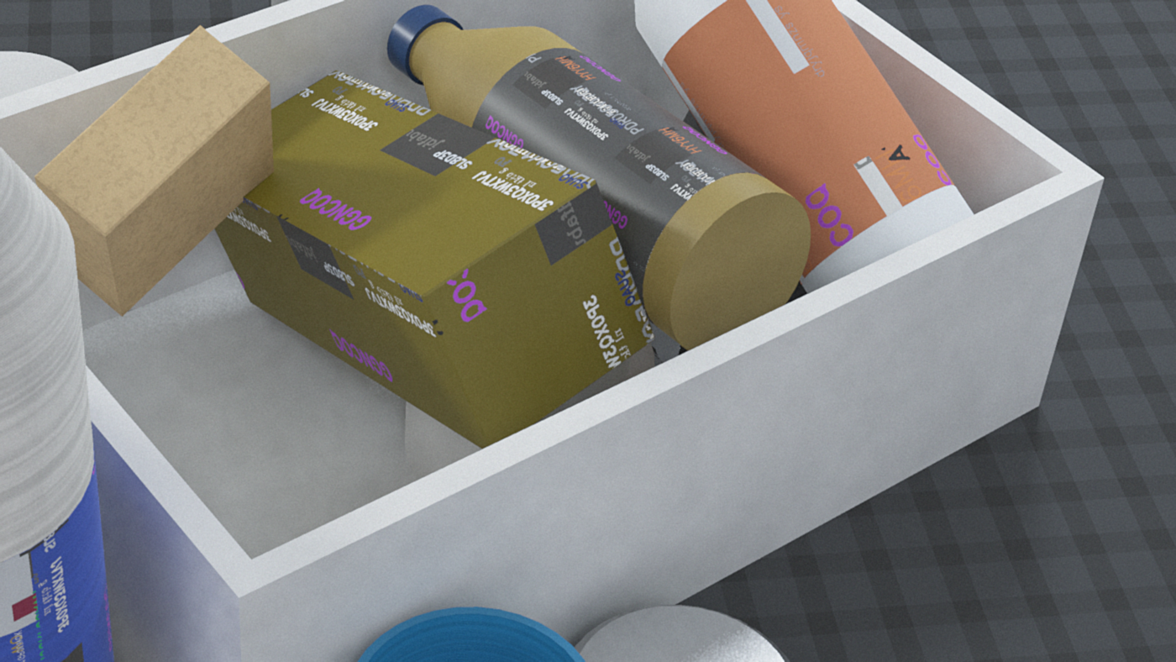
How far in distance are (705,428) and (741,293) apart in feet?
0.177

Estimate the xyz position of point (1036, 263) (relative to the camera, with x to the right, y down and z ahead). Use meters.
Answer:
(0.171, -0.026, 0.874)

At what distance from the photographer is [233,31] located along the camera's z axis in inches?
35.29

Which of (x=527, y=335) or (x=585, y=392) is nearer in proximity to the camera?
(x=527, y=335)

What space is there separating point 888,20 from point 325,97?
0.359 meters

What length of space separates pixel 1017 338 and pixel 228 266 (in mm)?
329

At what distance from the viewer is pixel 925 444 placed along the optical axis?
0.904 metres

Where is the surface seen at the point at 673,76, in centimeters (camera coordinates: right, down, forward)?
(3.3, -9.9, 88.8)

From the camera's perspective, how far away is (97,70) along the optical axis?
0.871 m

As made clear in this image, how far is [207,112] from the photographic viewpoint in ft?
2.611

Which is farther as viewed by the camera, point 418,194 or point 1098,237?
point 1098,237

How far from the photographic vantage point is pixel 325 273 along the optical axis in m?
0.829

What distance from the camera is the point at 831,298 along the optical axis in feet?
2.636

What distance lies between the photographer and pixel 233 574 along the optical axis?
68.7cm

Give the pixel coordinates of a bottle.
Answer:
(640, 159)

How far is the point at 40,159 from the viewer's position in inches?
34.14

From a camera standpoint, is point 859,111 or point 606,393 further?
point 859,111

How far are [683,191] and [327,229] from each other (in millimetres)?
128
